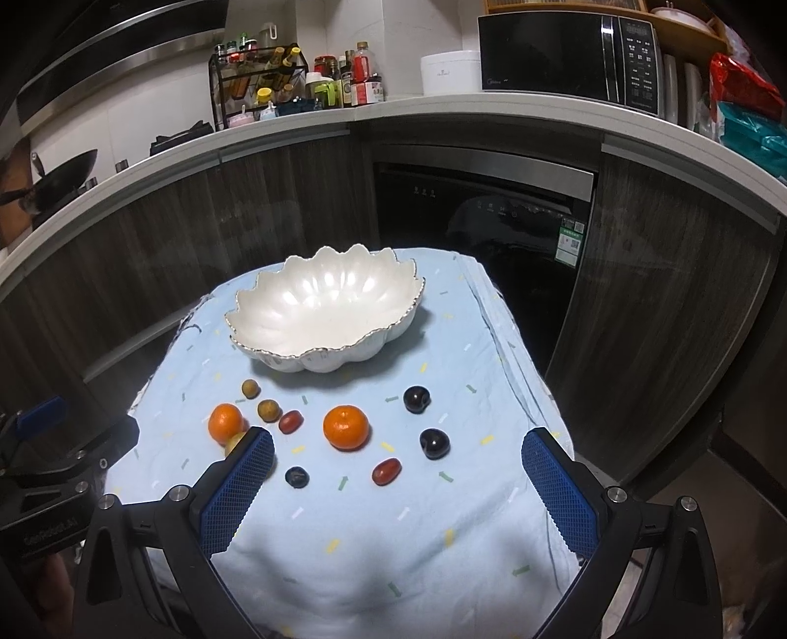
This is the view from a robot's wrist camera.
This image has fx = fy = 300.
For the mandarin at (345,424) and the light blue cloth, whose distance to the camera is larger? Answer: The mandarin.
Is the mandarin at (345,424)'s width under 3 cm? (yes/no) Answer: No.
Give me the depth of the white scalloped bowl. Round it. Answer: 47 cm.
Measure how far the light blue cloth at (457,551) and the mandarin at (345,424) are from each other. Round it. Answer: 15 cm.
